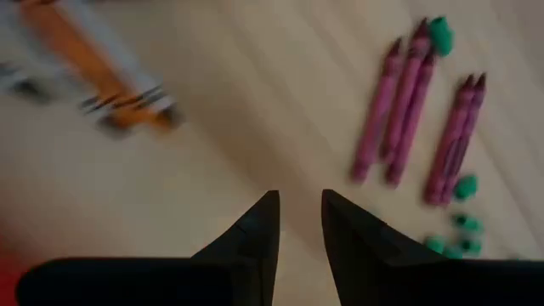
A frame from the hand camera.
distance camera point [207, 92]
In cm, please. Answer: 15.3 centimetres.
How far from the camera would you say point [53, 109] is? In cm, please. Answer: 13.9 centimetres.
How far does the camera sit from point [402, 150]? In cm, please. Answer: 17.3 centimetres.
